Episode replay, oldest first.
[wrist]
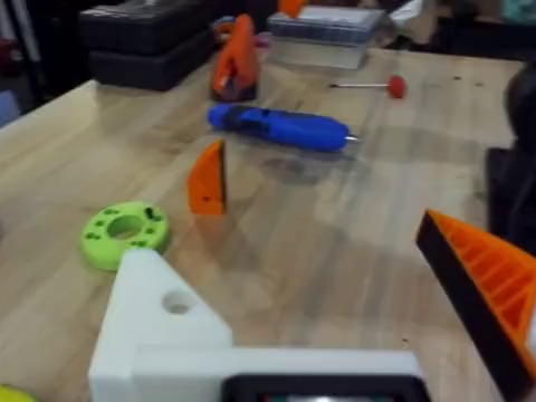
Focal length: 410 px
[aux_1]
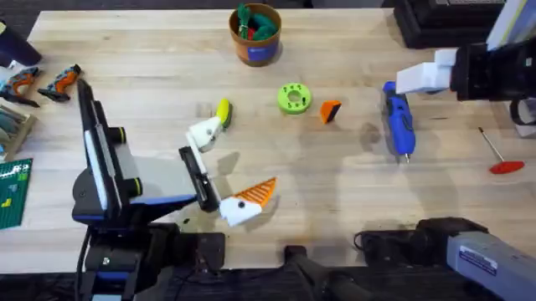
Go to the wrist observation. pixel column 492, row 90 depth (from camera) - 73 centimeters
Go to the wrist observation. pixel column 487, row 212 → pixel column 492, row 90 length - 36 centimeters
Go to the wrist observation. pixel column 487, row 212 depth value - 47 centimeters
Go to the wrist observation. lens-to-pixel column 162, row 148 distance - 57 centimeters
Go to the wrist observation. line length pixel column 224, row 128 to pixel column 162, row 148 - 10 centimeters
